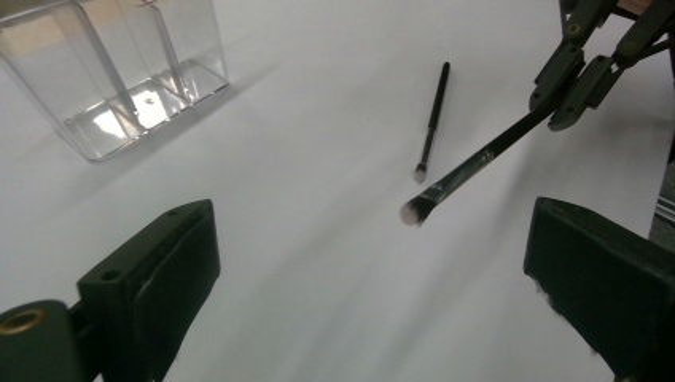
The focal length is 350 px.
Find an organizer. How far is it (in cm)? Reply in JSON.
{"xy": [115, 59], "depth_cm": 21.2}
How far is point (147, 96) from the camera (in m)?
0.243
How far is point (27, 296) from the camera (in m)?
0.186
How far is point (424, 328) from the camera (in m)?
0.189
